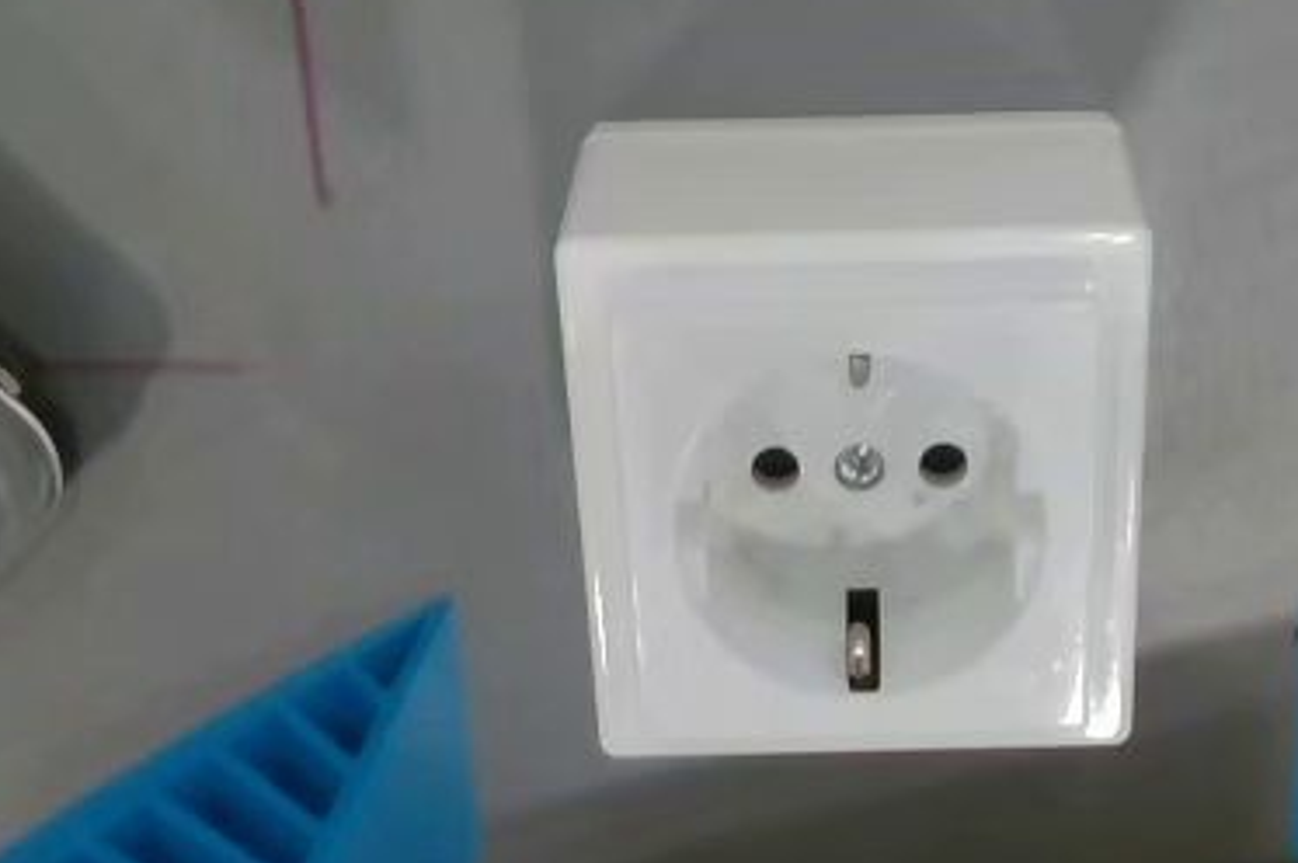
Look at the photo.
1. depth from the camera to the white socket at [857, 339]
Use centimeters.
about 21.5 centimeters
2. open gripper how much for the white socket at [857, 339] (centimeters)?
about 5.9 centimeters
